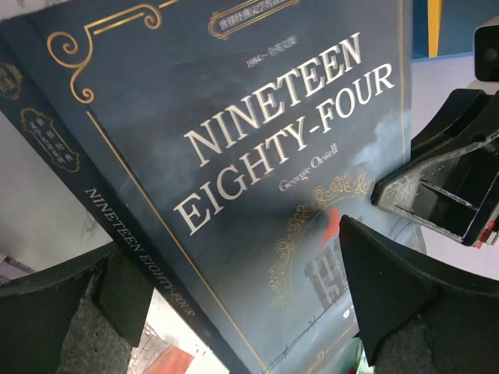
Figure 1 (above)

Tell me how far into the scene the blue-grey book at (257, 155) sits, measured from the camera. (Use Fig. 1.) 0.112 metres.
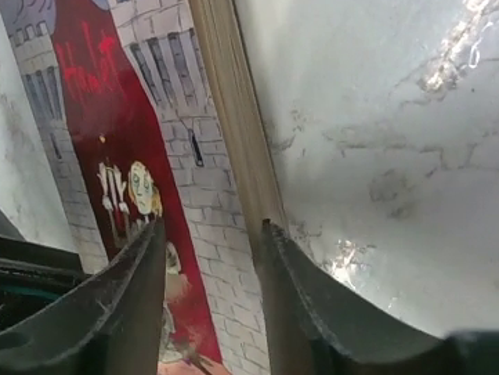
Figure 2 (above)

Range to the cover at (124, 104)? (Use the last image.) 0.177 metres.
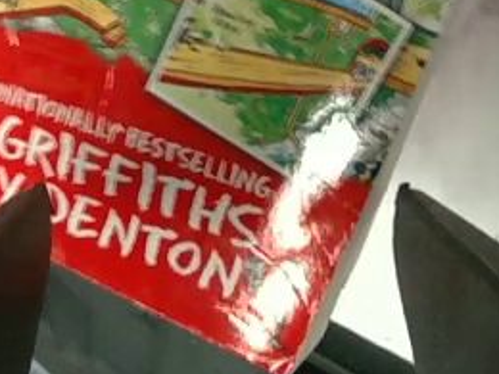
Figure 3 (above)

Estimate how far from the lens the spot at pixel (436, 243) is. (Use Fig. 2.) 0.130 metres.
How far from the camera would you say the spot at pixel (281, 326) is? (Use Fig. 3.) 0.150 metres.
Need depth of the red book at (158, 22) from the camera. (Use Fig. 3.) 0.138 metres.
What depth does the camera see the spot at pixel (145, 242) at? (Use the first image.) 0.096 metres.
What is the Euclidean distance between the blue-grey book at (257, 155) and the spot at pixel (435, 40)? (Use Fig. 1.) 0.525 metres.
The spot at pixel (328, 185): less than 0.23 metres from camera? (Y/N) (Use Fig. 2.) Y.
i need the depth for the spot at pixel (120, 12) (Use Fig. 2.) 0.161 metres.
